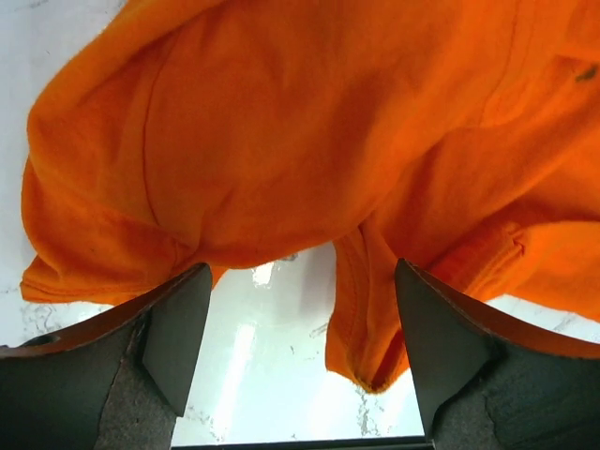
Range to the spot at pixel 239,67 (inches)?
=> The distance from the camera to the spot at pixel 239,67 is 5.1in.
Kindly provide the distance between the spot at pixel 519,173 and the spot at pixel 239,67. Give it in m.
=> The distance of the spot at pixel 519,173 from the spot at pixel 239,67 is about 0.139m.
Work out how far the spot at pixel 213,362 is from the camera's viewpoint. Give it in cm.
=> Looking through the camera, the spot at pixel 213,362 is about 20.2cm away.
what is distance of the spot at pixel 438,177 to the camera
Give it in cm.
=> Seen from the camera, the spot at pixel 438,177 lies at a depth of 17.2cm.
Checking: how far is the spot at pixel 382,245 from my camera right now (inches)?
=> Seen from the camera, the spot at pixel 382,245 lies at a depth of 6.2in.
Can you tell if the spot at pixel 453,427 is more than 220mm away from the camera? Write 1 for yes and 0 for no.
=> 0
